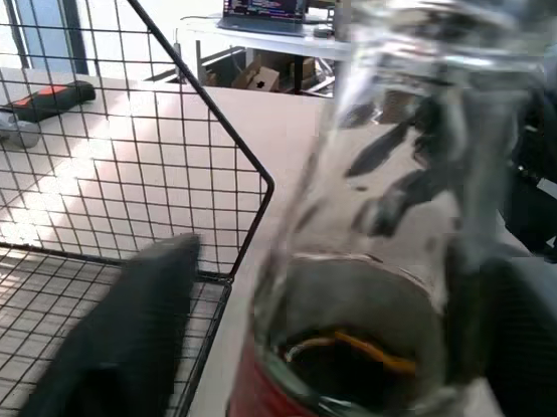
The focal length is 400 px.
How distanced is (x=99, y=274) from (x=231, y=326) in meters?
0.095

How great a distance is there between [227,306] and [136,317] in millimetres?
164

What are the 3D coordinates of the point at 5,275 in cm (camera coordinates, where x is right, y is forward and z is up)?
(-16.7, 24.2, -4.1)

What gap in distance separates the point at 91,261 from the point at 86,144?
18.7 cm

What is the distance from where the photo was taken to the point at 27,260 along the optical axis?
0.255m

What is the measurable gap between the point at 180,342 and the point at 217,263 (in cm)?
17.8

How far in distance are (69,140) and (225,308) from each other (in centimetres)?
28.7

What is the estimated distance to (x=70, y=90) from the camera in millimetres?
516

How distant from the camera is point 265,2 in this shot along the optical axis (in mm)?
1523

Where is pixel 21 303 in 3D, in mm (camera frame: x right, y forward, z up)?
(-145, 223, -54)

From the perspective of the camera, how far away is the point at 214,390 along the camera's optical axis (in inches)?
7.05

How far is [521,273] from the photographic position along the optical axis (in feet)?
0.238

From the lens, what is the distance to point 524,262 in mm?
75

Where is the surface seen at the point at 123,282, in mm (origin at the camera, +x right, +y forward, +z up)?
(-28, 71, -13)

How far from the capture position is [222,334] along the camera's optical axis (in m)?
0.209

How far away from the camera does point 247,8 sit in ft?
5.009

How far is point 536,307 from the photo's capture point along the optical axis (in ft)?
0.222

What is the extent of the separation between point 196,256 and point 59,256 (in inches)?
8.22
